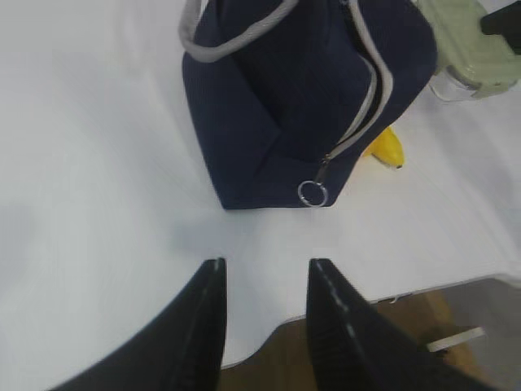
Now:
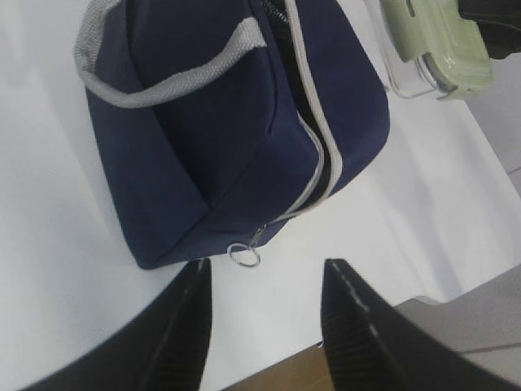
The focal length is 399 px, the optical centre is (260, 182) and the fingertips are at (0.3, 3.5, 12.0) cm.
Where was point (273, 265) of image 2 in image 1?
[346, 216]
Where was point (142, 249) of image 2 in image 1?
[225, 185]
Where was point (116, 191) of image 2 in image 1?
[202, 134]
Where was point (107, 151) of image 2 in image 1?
[196, 105]
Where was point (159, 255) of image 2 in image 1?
[240, 190]
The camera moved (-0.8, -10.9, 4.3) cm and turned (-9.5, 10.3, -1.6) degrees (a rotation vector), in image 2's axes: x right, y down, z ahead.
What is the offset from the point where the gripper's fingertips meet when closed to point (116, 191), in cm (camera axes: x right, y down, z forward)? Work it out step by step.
Match in image 1: (202, 134)
Lens distortion: small
With the camera's turn undone = (202, 134) rotated by (9.5, -10.3, 1.6) degrees = (125, 58)
Parallax in y = 58 − 191 = -133 px
Pixels from centre = 58 − 182 = -124 px
Depth = (focal length × move down − pixels from centre × move ahead) ÷ parallax = (399 × (-10.9) − (-124) × 4.3) ÷ (-133) = (-4349.1 − (-533.2)) ÷ (-133) = -3815.9 ÷ (-133) = 28.7 cm
Right of the camera = (x − centre x) × depth ÷ focal length = (116 − 260) × 28.7 ÷ 399 = -10.4 cm
Down from the camera = (y − centre y) × depth ÷ focal length = (191 − 182) × 28.7 ÷ 399 = 0.6 cm
From the fingertips = (right, down, depth) − fingertips = (-10.4, 0.6, 28.7) − (0.3, 3.5, 12.0) = (-10.7, -2.9, 16.7) cm
Between the fingers? no
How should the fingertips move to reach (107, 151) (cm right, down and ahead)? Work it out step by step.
Match in image 1: (196, 105)
Lens distortion: small
With the camera's turn undone = (196, 105) rotated by (9.5, -10.3, 1.6) degrees = (117, 25)
Parallax in y = 25 − 151 = -126 px
Pixels from centre = 25 − 182 = -157 px
Depth = (focal length × move down − pixels from centre × move ahead) ÷ parallax = (399 × (-10.9) − (-157) × 4.3) ÷ (-126) = (-4349.1 − (-675.1)) ÷ (-126) = -3674 ÷ (-126) = 29.2 cm
Right of the camera = (x − centre x) × depth ÷ focal length = (107 − 260) × 29.2 ÷ 399 = -11.2 cm
Down from the camera = (y − centre y) × depth ÷ focal length = (151 − 182) × 29.2 ÷ 399 = -2.3 cm
From the fingertips = (right, down, depth) − fingertips = (-11.2, -2.3, 29.2) − (0.3, 3.5, 12.0) = (-11.5, -5.8, 17.2) cm
Between the fingers? no
